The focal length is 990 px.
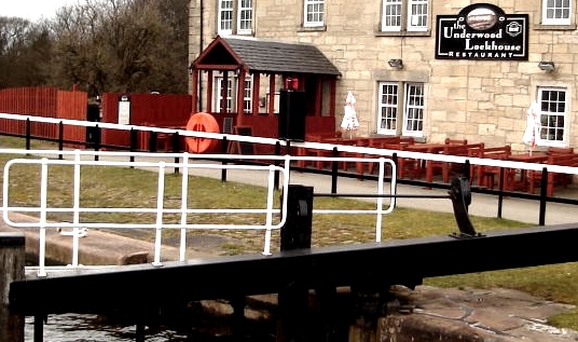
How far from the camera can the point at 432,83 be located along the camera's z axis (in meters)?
22.9

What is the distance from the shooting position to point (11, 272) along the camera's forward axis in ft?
24.5

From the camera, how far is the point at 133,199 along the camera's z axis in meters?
14.1

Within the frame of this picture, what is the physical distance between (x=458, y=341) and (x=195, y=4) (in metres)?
22.3

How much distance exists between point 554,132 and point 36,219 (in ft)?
41.3

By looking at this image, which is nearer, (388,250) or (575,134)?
(388,250)

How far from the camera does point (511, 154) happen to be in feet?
68.3

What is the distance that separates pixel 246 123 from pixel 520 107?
239 inches

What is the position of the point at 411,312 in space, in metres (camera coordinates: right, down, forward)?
(0.98, 1.13, 7.94)

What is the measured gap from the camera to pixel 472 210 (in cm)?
1402

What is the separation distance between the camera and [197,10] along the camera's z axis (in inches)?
1121

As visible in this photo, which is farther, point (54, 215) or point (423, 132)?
point (423, 132)

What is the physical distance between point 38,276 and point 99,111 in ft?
67.3

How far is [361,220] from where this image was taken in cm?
1258

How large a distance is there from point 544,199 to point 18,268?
687 cm

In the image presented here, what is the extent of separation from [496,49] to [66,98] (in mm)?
12196

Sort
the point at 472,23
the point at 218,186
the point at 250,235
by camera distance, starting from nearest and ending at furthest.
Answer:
the point at 250,235
the point at 218,186
the point at 472,23

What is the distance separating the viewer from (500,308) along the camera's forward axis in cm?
813

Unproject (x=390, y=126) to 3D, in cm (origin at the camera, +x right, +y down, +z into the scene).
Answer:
(245, -106, 2390)

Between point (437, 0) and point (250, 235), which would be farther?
point (437, 0)

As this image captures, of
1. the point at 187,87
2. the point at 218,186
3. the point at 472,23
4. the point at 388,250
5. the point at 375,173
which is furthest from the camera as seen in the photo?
the point at 187,87

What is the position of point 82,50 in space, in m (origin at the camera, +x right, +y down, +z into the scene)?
(-7.99, -4.68, 38.46)

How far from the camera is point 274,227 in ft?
25.8
